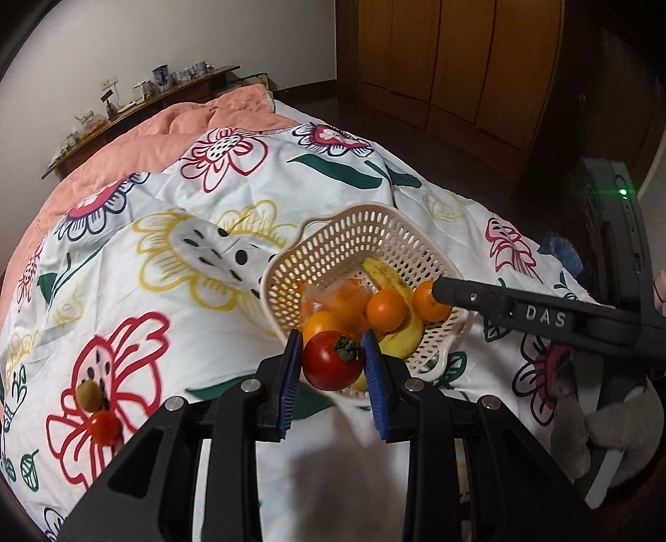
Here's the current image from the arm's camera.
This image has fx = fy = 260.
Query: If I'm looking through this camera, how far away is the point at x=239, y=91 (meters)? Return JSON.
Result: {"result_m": 0.984}
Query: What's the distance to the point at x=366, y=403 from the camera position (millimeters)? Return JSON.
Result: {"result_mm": 186}
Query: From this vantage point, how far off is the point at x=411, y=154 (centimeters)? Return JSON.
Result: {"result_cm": 172.4}
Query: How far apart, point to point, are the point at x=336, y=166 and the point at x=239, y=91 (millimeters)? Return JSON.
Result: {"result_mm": 1047}
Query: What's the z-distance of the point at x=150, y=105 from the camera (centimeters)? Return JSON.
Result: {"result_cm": 140.6}
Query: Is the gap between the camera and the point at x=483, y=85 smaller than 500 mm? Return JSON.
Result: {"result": false}
